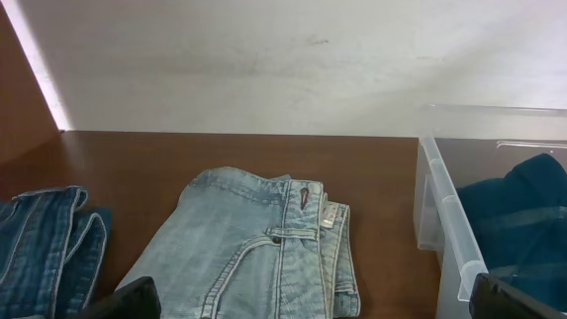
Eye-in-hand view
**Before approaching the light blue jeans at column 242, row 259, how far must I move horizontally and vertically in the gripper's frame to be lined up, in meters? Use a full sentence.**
The alignment correction needed for the light blue jeans at column 242, row 259 in the gripper's own frame is 0.069 m to the left and 0.125 m down.

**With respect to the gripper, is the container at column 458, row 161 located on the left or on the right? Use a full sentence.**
The container is positioned to the gripper's right.

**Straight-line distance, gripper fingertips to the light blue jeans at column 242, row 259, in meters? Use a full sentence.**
The light blue jeans at column 242, row 259 lie roughly 0.217 m from the fingertips.

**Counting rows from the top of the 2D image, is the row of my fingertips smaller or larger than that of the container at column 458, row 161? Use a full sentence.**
The row number is larger for the fingertips.

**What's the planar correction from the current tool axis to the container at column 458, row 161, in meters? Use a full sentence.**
The alignment correction needed for the container at column 458, row 161 in the gripper's frame is 0.165 m to the right and 0.074 m down.

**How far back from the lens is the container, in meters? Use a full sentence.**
Seen from the camera, the container lies at a depth of 0.374 m.

